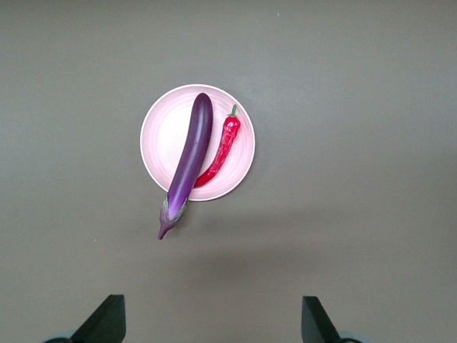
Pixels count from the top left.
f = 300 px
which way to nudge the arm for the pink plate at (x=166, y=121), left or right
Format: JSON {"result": "left"}
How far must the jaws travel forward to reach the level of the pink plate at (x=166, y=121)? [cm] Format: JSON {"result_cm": 37.7}
